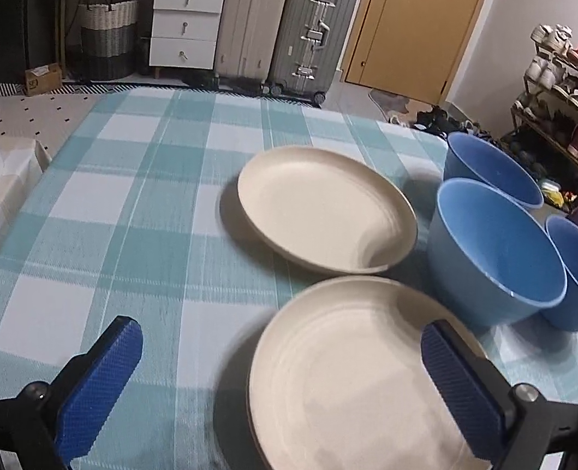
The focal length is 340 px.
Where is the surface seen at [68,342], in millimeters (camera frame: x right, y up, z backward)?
(-182, -92, -224)

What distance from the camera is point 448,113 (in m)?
2.671

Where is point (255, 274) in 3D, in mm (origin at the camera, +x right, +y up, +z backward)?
(-33, -39, -329)

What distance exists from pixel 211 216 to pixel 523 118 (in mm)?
2166

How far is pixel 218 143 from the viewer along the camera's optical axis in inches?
19.05

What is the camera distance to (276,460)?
187 mm

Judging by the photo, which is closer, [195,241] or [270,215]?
[195,241]

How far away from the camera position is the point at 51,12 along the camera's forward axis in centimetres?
139.3

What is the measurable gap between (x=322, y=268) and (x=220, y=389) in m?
0.150

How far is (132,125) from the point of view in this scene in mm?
469

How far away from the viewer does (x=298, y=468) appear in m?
0.192

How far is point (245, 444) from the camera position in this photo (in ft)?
0.694

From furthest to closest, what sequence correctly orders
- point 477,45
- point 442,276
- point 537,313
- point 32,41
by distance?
1. point 477,45
2. point 32,41
3. point 537,313
4. point 442,276

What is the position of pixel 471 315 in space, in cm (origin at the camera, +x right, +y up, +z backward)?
(19.2, -8.5, -30.7)

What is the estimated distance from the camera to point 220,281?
312 mm

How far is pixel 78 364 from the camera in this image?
0.074 m

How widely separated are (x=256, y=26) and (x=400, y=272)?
1.718m

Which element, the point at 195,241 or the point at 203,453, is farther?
the point at 195,241

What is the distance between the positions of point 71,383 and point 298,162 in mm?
427

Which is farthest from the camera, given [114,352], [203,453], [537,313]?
[537,313]

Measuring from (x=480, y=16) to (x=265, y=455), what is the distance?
3378 mm

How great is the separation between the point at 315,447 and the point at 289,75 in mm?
1922

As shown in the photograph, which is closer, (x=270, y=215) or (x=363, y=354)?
(x=363, y=354)
